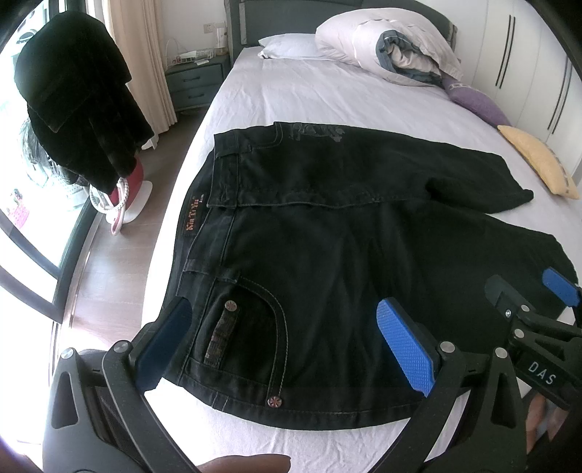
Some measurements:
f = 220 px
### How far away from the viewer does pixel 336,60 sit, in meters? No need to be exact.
It's 0.78 m away.

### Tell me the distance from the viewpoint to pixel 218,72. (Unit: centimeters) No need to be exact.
I'd estimate 121 cm.

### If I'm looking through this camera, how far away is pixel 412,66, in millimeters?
About 683 mm from the camera.

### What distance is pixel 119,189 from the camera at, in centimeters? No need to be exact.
Around 87 cm.

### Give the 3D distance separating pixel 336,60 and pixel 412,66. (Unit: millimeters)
It's about 363 mm.

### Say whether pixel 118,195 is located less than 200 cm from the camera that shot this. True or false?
true

